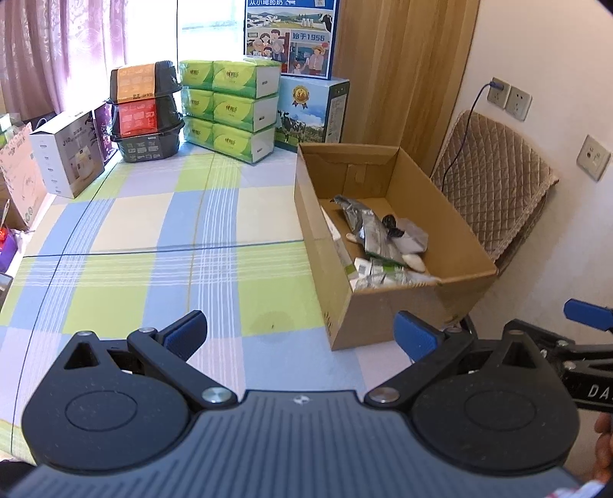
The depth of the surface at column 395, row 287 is 27.8cm.
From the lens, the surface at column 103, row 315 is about 35.2cm away.
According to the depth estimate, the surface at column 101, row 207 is 52.5cm from the camera.
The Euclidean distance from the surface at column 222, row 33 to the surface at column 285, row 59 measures 118.1cm.
